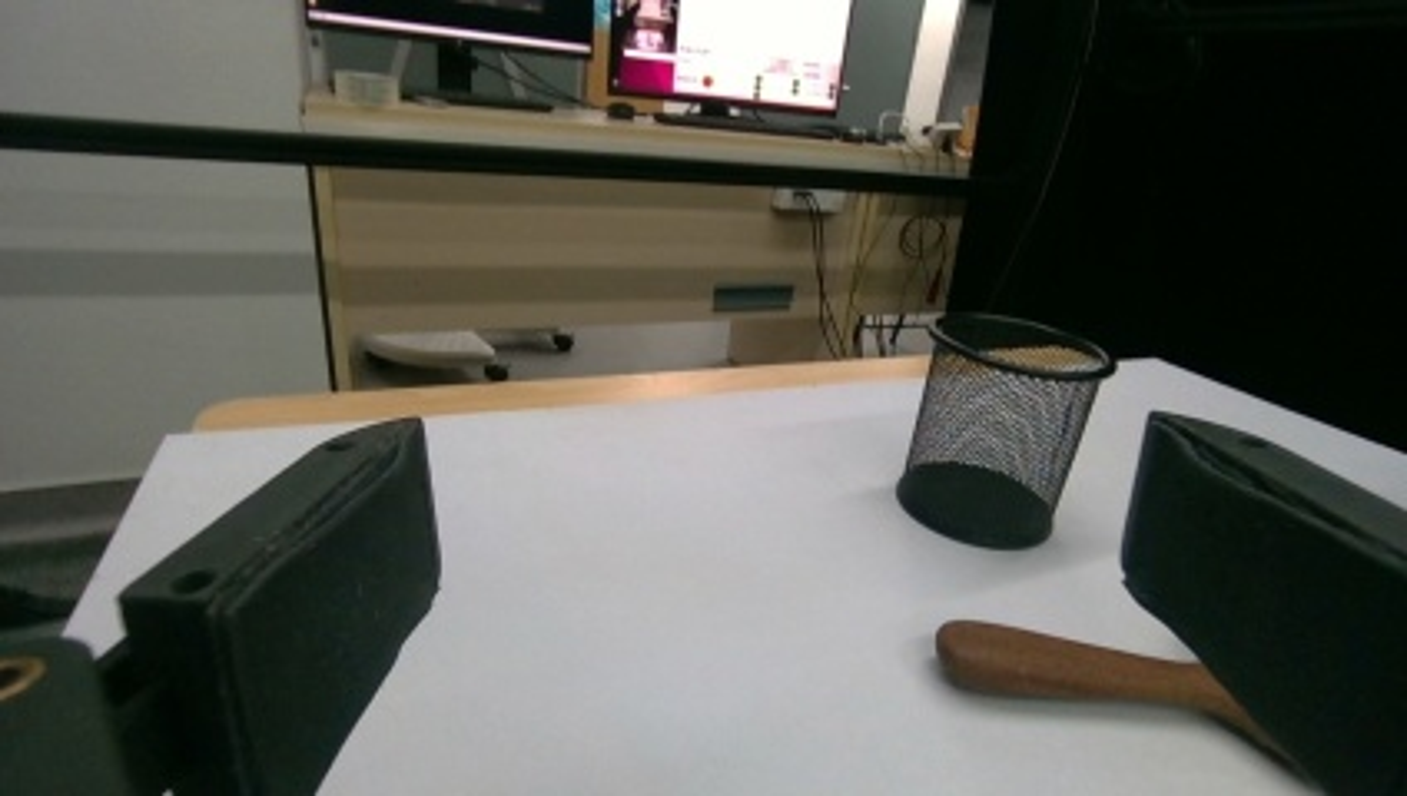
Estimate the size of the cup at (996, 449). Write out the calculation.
Actual size ≈ 12.4 cm
Edges: (974, 541), (1028, 322)
Size in pixels = sqrt((1028 - 974)^2 + (541 - 322)^2) = 226 px
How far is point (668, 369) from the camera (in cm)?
225.5
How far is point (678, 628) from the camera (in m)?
0.284
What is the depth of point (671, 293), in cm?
162.6
